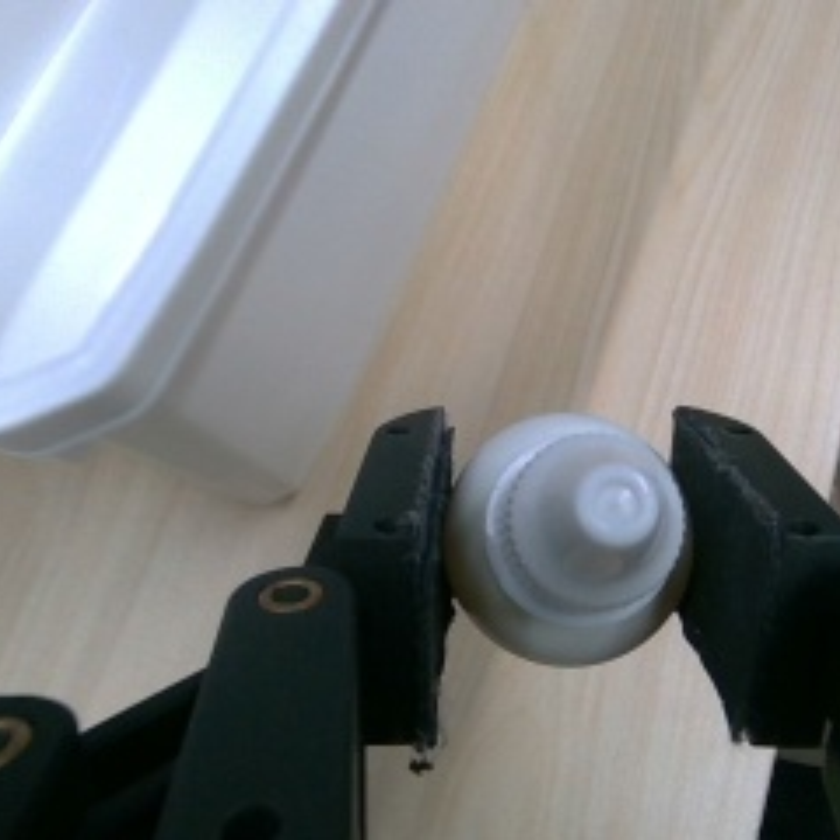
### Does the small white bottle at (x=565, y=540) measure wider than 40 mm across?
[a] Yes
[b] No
[b]

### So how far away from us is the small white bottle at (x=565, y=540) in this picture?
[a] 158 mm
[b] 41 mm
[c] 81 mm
[c]

